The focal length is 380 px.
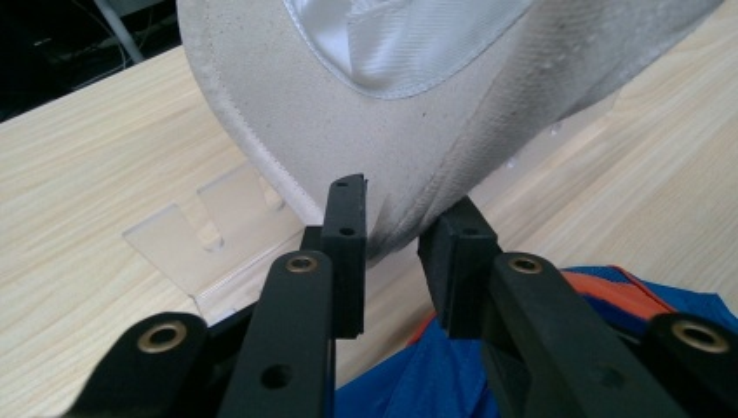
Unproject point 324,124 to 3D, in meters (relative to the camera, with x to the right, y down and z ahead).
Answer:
(-0.018, -0.036, 0.161)

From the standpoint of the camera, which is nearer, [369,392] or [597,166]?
[369,392]

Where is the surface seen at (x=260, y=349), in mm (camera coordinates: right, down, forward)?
(-16, 20, 55)

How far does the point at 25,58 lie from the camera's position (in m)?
1.27

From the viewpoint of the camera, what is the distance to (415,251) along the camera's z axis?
21.7 centimetres

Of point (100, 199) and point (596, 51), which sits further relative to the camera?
point (100, 199)

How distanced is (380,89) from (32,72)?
5.545 ft

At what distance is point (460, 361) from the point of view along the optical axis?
0.467 ft

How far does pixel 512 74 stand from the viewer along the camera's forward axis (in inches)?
2.51

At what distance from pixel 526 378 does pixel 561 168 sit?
0.21m

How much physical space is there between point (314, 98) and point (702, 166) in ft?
0.80

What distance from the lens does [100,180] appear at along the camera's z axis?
27.9 cm

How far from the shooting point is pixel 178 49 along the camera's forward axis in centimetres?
38.7

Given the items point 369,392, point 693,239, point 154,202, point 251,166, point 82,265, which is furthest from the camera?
point 154,202

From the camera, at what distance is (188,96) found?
33.3 centimetres

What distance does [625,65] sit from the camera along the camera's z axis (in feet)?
0.22

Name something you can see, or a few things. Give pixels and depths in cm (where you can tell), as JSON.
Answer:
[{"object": "clear acrylic stand", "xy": [173, 248]}, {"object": "blue cap", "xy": [436, 384], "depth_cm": 13.7}, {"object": "white cap", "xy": [348, 112], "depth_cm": 15.3}]

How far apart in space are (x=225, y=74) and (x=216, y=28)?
20mm
